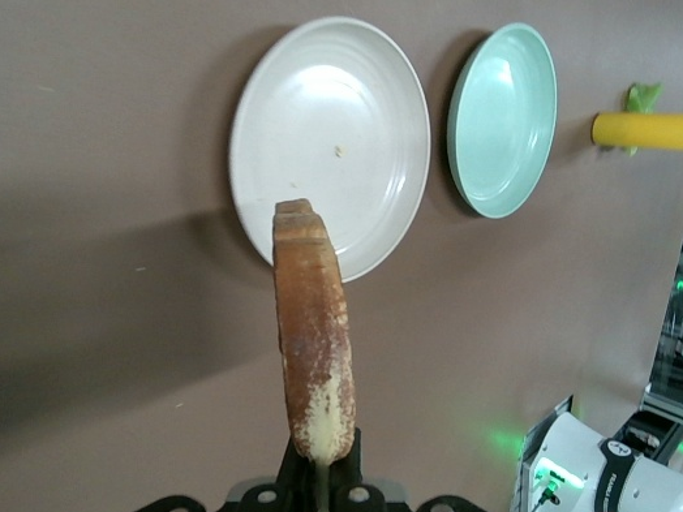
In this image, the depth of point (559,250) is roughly 77 cm.
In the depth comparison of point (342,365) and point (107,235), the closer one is point (342,365).
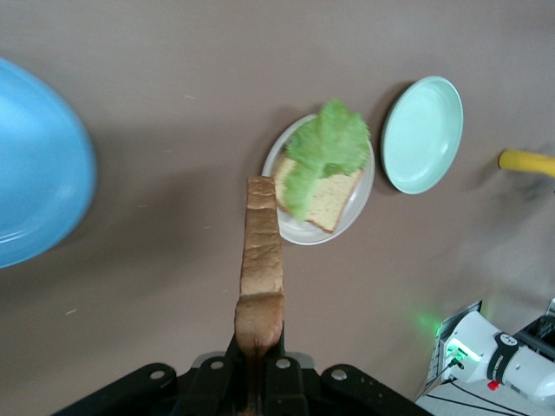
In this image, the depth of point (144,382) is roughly 11 cm.
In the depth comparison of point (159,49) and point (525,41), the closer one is point (159,49).
